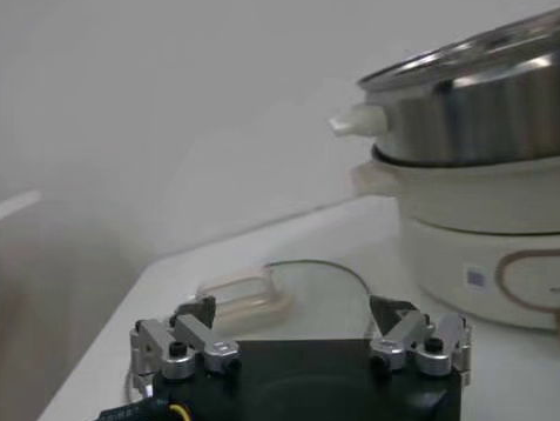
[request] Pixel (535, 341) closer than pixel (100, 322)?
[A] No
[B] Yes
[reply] [B]
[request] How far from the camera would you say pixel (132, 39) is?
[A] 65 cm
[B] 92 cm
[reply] [A]
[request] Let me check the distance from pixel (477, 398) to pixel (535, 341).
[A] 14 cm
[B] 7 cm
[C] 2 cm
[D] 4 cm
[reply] [B]
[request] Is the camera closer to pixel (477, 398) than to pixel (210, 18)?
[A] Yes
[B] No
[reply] [A]
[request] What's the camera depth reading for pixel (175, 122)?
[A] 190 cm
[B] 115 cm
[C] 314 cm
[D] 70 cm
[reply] [D]
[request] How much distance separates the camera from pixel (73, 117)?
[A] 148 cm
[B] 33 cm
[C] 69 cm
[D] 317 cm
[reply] [C]
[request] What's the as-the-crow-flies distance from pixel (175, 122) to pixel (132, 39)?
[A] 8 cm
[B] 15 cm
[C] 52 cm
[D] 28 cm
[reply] [B]
